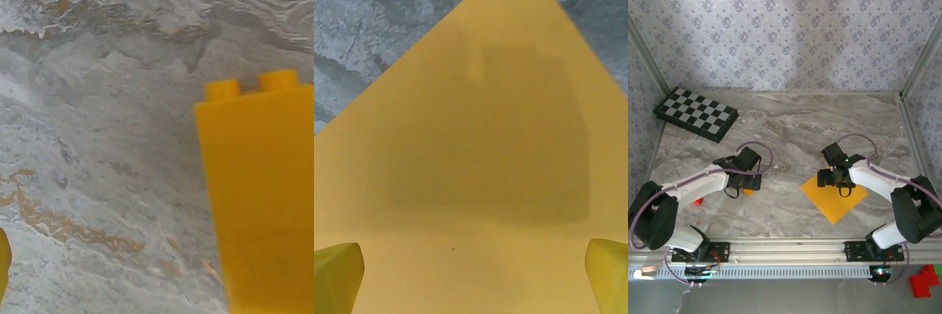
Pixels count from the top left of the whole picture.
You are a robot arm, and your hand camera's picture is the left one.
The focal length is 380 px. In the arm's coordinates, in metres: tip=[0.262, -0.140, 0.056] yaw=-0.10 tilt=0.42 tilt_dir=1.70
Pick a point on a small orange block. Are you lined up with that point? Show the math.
Small orange block: pixel (269, 201)
Going straight down, the gripper lands at: (208, 200)
Gap right in the picture ≈ 0.018 m
Gap up in the picture ≈ 0.008 m
Picture right, in the arm's axes = (cos(yaw), sin(yaw)) = (cos(-0.10), sin(-0.10)) = (0.995, -0.100)
Picture up, in the arm's axes = (-sin(yaw), cos(yaw)) = (0.100, 0.995)
Move = gap right × picture right + gap up × picture up = 0.018 × (0.995, -0.100) + 0.008 × (0.100, 0.995) = (0.019, 0.006) m
Target = tip + move = (0.262, -0.140) + (0.019, 0.006) = (0.281, -0.134) m
Distance to move = √(0.019² + 0.006²) = 0.01992 m
Lined up (within 0.02 m)? 0.01992 < 0.02, so yes
